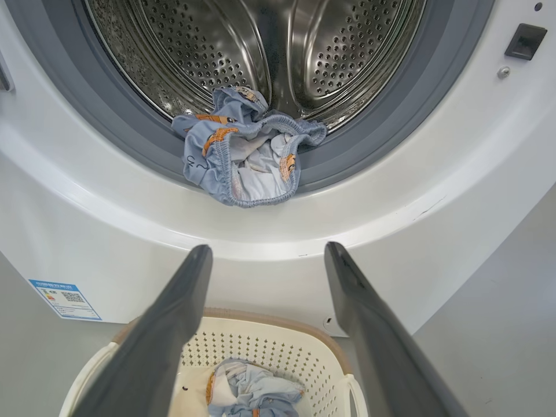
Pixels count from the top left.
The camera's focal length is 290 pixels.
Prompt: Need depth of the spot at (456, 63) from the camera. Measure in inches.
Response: 8.1 inches

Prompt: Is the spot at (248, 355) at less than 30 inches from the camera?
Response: yep

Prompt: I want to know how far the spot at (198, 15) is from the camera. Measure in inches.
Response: 19.9 inches

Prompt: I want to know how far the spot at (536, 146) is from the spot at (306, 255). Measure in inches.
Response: 9.5 inches

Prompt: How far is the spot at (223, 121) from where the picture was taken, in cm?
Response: 33.1 centimeters

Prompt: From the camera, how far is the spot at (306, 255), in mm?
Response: 338 millimeters

